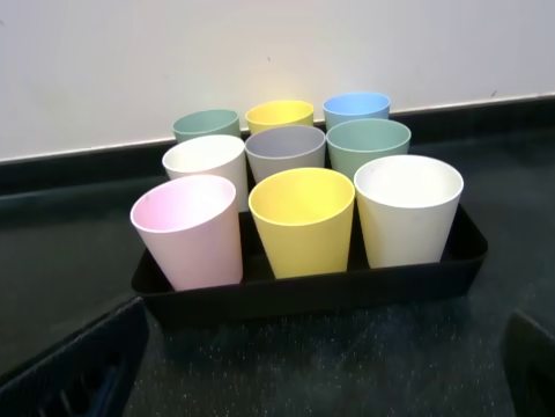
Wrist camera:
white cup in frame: yes
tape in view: no
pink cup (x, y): (189, 229)
